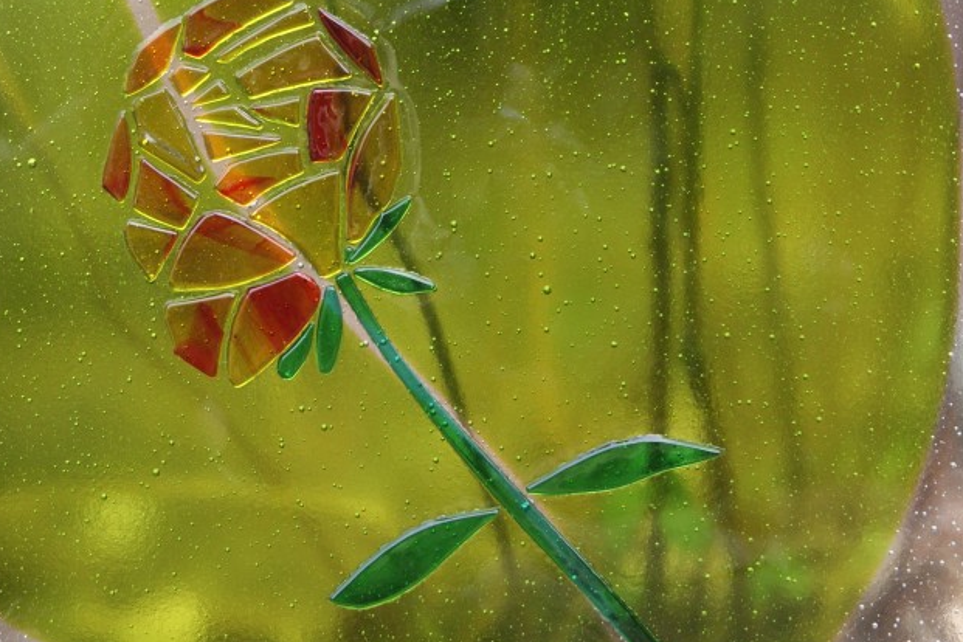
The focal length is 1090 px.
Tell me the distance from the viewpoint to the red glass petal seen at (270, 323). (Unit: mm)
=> 301 millimetres
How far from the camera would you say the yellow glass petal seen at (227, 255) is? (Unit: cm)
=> 29.8 centimetres
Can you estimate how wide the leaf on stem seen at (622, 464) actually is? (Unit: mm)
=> 13 millimetres
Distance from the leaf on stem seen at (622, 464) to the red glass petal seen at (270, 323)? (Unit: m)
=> 0.106 metres
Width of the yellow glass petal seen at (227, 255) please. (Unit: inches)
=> 0.8 inches
